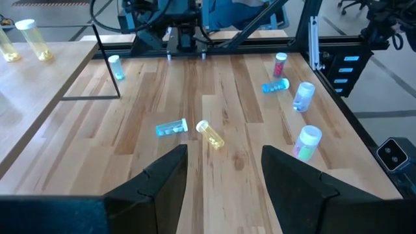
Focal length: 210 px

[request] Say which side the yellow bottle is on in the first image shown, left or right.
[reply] Left
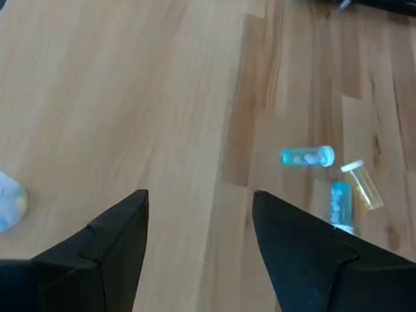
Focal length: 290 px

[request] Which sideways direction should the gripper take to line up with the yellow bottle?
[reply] Right
